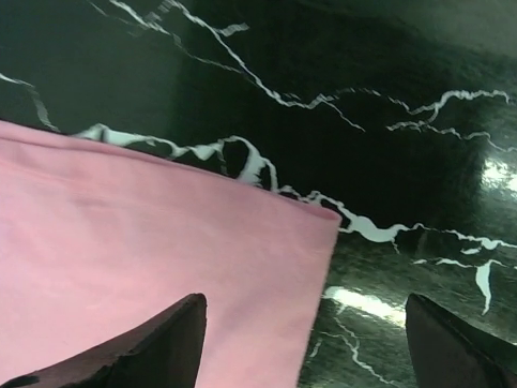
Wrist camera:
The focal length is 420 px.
What is the depth gap between the gripper fingertips and the pink cloth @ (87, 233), along the approach direction only? Use centimeters. Round it.
Answer: 5 cm
How far should the hand move laterally to line up with the pink cloth? Use centimeters. Round it.
Answer: Left 10 cm
